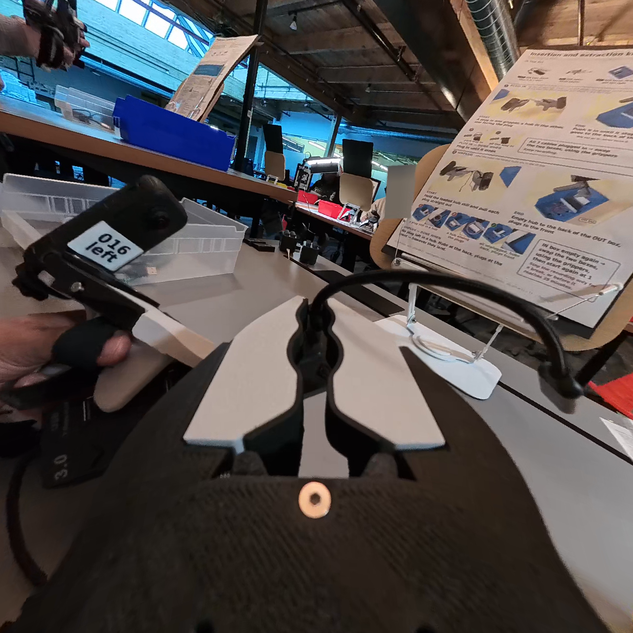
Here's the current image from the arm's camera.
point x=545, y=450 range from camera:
34 cm
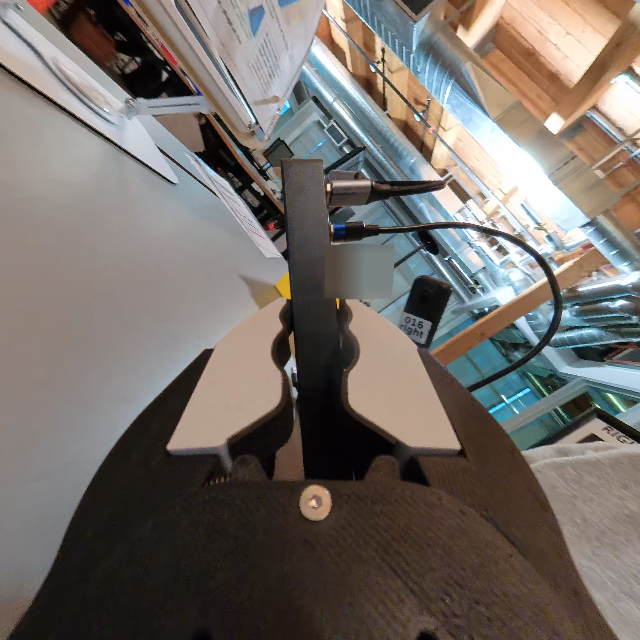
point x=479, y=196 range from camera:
456 cm
